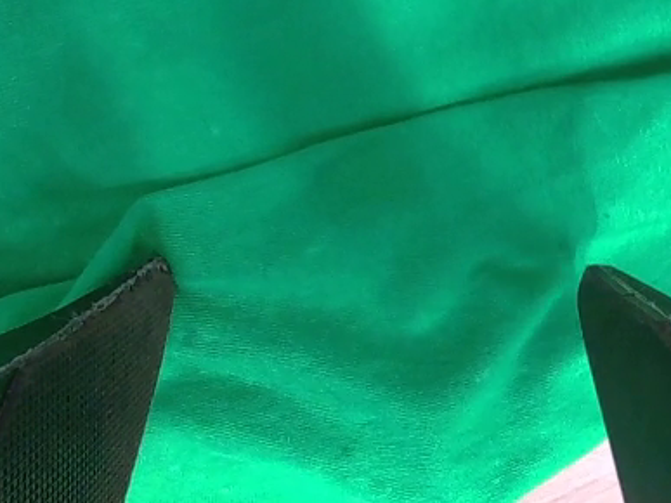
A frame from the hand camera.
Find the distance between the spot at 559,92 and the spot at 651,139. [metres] Around 0.023 m, point to point.
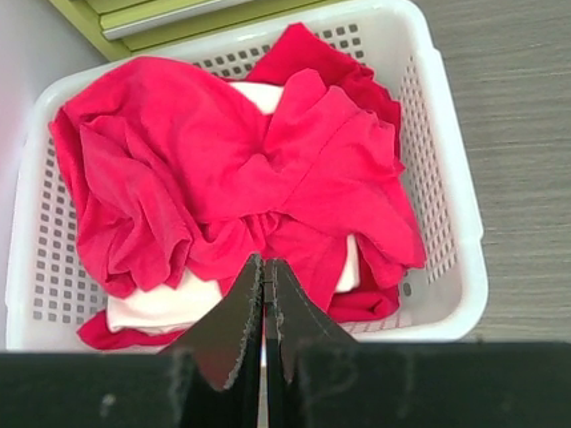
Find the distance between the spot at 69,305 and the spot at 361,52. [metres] Around 0.324 m, point to point.
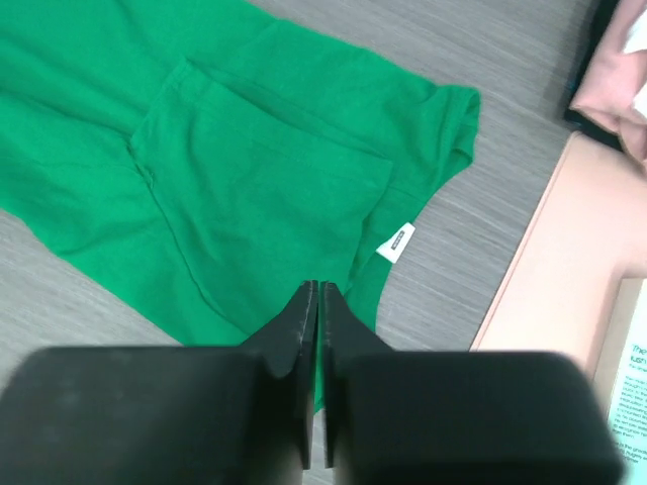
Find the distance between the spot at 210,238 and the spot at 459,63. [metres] Around 0.226 m, point to point.
